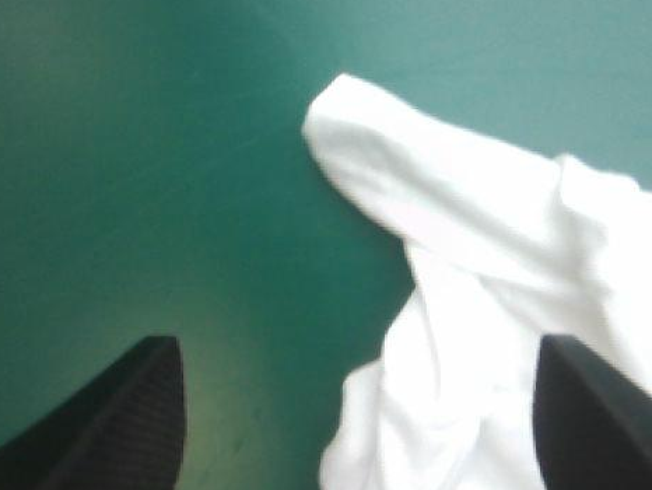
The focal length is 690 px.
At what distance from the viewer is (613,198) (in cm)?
22.1

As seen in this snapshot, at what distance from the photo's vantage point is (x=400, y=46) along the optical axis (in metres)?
0.240

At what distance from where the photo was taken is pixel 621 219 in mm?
219

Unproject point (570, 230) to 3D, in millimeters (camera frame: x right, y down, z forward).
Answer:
(78, -5, 220)

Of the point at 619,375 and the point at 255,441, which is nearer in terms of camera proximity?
the point at 619,375

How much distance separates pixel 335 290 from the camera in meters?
0.250

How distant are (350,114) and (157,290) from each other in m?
0.097

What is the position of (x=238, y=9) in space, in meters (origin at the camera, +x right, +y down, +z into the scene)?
(-0.032, -0.086, 0.248)

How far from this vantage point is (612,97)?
23.0 centimetres

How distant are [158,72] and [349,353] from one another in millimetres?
124

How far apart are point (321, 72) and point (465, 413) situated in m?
0.128

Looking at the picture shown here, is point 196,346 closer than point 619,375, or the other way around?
point 619,375

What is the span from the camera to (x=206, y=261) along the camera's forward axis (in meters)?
0.257

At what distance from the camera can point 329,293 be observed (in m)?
0.250

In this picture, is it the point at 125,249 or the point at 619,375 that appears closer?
the point at 619,375

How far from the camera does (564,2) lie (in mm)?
230

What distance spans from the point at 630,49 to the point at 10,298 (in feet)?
0.790

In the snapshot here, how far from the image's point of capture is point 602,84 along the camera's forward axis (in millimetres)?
230

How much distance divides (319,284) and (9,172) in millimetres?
124

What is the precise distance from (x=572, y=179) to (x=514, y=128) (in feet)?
0.094

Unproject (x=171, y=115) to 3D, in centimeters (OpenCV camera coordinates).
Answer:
(-5.7, -4.8, 25.5)
